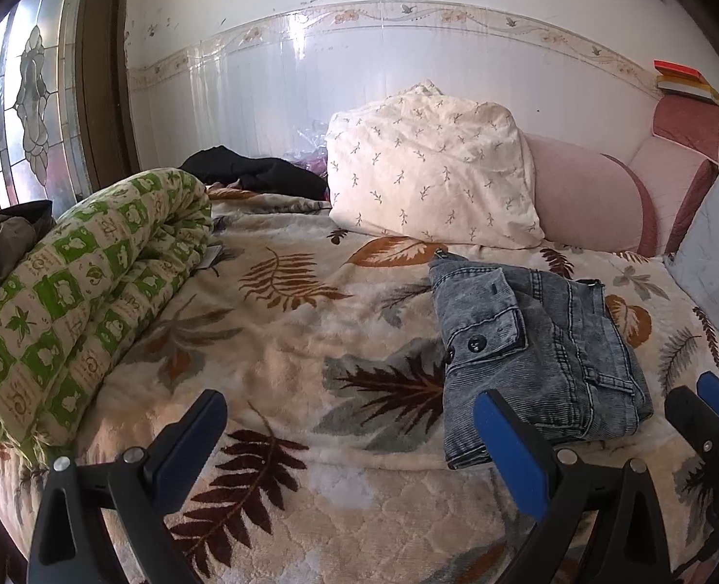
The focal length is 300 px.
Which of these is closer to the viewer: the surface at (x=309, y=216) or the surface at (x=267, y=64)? surface at (x=309, y=216)
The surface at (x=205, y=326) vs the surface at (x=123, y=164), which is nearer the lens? surface at (x=205, y=326)
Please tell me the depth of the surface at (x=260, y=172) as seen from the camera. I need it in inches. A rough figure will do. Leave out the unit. 22
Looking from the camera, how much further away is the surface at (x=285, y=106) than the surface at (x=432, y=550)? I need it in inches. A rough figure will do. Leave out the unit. 25
